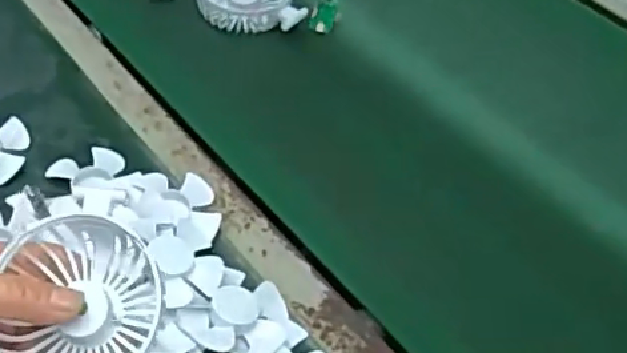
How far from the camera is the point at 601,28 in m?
0.784

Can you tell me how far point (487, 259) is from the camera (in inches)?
22.60

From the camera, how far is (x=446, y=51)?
84.8 cm

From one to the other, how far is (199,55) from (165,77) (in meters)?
0.044

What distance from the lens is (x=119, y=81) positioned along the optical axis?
62.6cm

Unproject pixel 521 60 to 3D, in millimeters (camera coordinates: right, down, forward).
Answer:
(196, -113, 804)

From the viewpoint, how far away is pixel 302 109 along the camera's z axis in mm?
642

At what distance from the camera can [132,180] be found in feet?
1.799

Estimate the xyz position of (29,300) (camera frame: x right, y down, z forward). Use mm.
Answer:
(-131, 58, 339)

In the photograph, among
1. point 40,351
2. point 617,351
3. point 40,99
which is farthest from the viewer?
point 40,99

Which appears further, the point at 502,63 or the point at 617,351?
the point at 502,63

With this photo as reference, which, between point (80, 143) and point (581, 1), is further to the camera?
point (581, 1)

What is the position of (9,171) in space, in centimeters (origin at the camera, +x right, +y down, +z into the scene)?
(-22.7, -0.4, 54.3)

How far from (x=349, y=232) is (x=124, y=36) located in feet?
0.893

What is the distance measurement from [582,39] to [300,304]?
16.86 inches

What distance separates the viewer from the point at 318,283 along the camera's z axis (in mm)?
536

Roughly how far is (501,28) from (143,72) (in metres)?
0.375

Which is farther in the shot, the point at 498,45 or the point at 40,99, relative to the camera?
the point at 498,45

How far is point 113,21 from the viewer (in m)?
0.683

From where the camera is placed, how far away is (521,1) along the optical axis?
0.816 m

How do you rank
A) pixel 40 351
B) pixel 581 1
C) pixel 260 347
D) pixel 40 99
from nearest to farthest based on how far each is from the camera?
pixel 40 351, pixel 260 347, pixel 40 99, pixel 581 1

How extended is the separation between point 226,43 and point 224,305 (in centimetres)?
28.6

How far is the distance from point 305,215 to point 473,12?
1.206 ft
